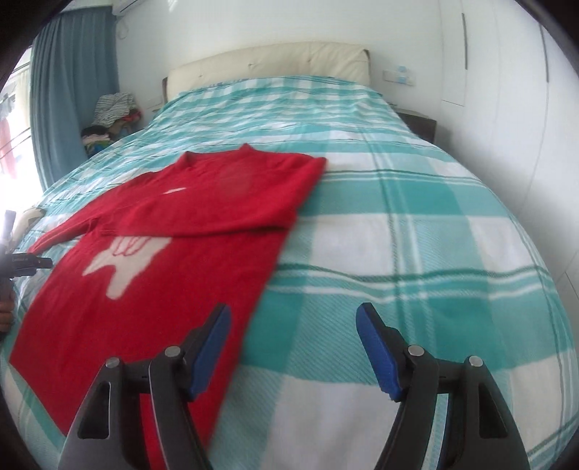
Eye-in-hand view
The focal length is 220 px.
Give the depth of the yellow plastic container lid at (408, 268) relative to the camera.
I don't see the yellow plastic container lid anywhere in the frame.
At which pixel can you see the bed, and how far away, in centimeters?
(416, 253), 17.8 centimetres
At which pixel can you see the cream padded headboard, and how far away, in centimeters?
(268, 65), 114.8 centimetres
